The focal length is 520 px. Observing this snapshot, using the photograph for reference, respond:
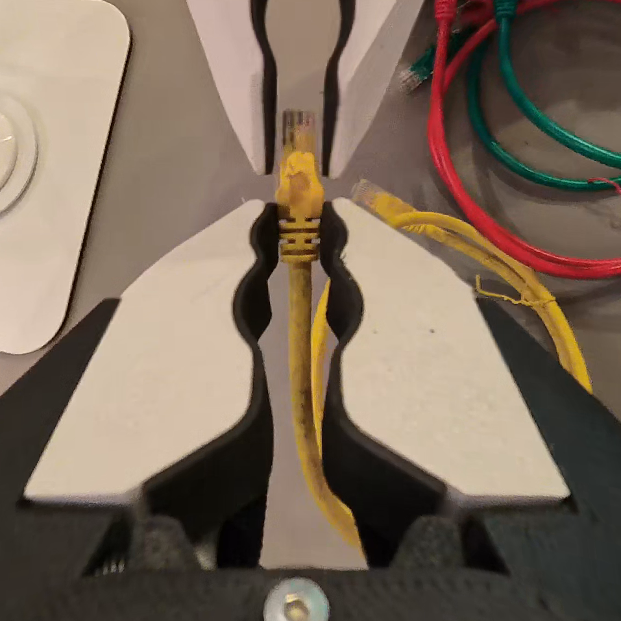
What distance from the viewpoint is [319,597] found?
0.178 ft

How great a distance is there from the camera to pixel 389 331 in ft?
0.288

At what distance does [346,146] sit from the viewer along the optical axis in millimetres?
122

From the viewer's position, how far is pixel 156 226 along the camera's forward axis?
0.999 feet

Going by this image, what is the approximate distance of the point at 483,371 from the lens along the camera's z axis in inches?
3.20

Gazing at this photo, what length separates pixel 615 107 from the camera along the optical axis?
26.7 centimetres

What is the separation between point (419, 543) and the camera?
0.201 ft

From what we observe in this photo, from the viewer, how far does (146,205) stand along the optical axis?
306mm
